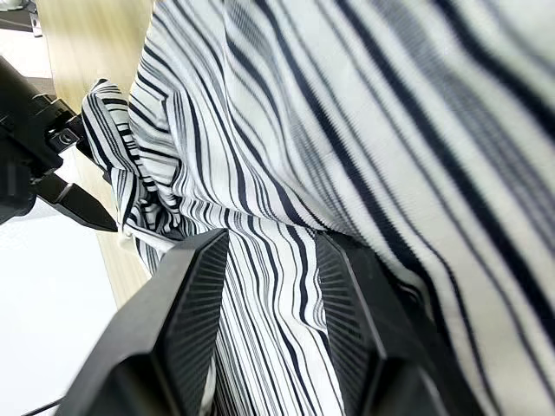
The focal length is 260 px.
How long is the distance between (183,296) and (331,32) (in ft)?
0.25

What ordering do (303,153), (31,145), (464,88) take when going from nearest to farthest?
1. (464,88)
2. (303,153)
3. (31,145)

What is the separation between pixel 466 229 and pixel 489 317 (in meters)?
0.02

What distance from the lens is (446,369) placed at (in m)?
0.05

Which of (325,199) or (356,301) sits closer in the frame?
(356,301)

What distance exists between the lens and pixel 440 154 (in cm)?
6.2

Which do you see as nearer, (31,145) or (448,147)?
(448,147)

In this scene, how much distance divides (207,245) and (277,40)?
2.54 inches

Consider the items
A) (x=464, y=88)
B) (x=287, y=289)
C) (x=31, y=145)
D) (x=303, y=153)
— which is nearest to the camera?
(x=464, y=88)

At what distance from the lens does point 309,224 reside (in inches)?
3.79

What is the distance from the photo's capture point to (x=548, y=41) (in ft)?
0.15

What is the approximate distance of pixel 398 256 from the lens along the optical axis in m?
0.07

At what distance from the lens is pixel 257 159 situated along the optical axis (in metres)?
0.10

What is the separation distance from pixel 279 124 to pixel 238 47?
3.1cm

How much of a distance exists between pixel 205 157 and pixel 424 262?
118 mm

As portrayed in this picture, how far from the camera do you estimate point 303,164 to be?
0.08 meters

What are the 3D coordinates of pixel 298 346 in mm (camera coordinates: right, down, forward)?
(10, 67, 144)

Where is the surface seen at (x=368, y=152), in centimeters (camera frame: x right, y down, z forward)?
(2.4, -1.9, 7.0)

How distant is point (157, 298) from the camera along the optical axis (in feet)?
0.20

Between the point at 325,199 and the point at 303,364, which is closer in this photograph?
the point at 325,199

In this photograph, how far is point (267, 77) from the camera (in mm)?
85

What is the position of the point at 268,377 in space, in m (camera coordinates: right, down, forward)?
(-0.007, 0.102, 0.175)

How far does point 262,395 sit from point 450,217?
18.1cm
